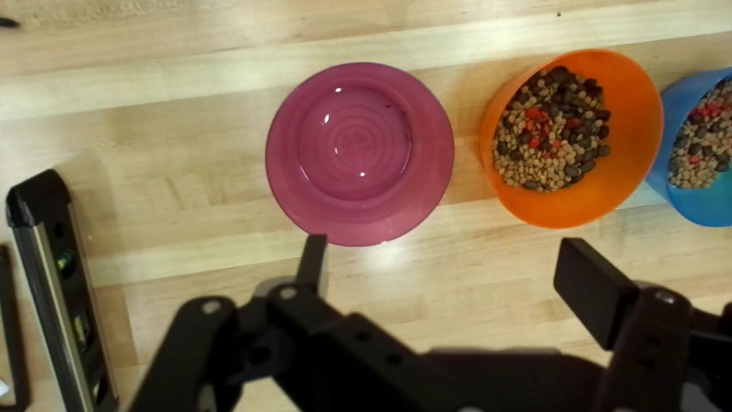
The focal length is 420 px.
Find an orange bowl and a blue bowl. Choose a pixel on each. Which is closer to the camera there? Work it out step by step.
Orange bowl: pixel (632, 137), depth ≈ 28.8 cm
Blue bowl: pixel (706, 206), depth ≈ 33.2 cm
Depths: 28.8 < 33.2
Closer: orange bowl
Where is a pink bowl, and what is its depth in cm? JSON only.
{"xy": [357, 143], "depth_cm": 29.4}
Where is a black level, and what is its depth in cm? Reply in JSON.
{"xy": [62, 274], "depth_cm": 29.0}
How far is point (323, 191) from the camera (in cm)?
30.2
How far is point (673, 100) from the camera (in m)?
0.298
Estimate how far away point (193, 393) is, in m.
0.079
